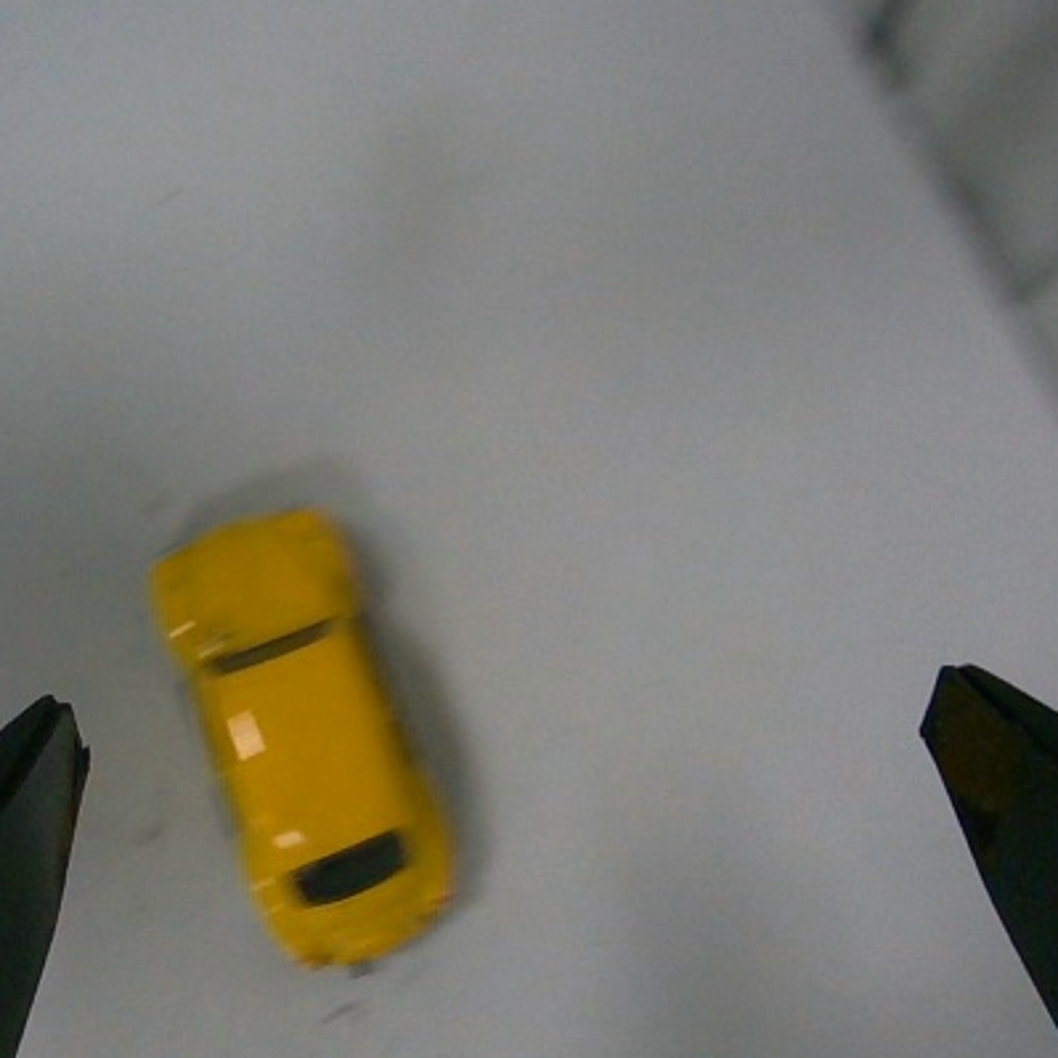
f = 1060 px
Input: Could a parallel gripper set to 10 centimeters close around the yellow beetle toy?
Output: Yes.
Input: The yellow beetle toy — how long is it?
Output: About 10.7 centimeters.
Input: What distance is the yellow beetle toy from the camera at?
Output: About 24.4 centimeters.
